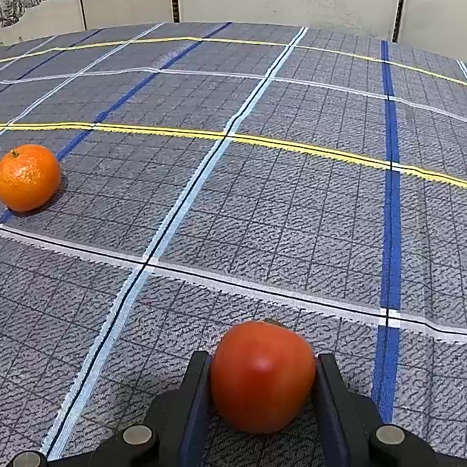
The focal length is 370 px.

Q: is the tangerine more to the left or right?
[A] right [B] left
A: B
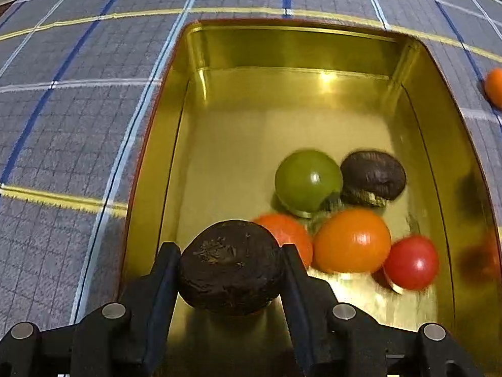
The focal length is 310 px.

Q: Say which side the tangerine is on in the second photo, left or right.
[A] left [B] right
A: B
